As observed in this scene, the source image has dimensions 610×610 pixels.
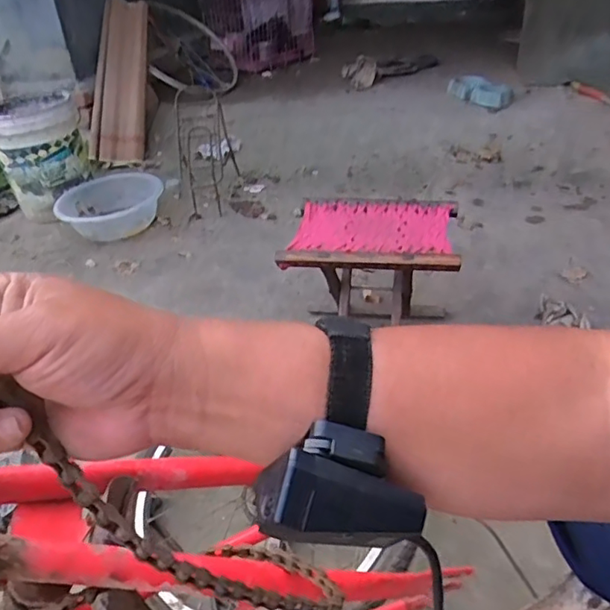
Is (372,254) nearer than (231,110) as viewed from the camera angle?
Yes

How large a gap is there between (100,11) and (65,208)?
3.405 feet

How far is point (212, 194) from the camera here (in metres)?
1.87

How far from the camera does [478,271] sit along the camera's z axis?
1.38 metres

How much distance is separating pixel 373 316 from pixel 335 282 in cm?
20.8

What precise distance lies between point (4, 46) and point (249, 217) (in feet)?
4.21

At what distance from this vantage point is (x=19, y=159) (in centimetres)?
174.6

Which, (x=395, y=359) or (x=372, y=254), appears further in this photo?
(x=372, y=254)

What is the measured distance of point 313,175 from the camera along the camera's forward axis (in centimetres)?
200.6

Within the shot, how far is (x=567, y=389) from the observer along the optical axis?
9.90 inches

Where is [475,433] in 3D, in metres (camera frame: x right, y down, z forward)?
(0.078, 0.059, 0.250)

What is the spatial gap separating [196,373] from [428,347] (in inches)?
4.37

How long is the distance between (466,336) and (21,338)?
19.9 cm

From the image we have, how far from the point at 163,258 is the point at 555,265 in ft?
3.50

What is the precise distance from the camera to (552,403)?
0.822 feet

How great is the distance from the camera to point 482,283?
1364 mm

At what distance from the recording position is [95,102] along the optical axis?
233.1 cm

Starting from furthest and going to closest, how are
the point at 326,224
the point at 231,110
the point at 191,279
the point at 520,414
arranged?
the point at 231,110, the point at 191,279, the point at 326,224, the point at 520,414

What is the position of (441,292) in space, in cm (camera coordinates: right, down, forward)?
(33.4, -3.0, 133.9)

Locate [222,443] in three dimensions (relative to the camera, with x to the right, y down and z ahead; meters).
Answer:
(-0.039, 0.066, 0.261)

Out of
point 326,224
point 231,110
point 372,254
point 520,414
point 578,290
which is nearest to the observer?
point 520,414

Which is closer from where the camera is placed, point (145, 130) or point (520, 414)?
point (520, 414)

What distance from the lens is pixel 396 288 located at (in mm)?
1108
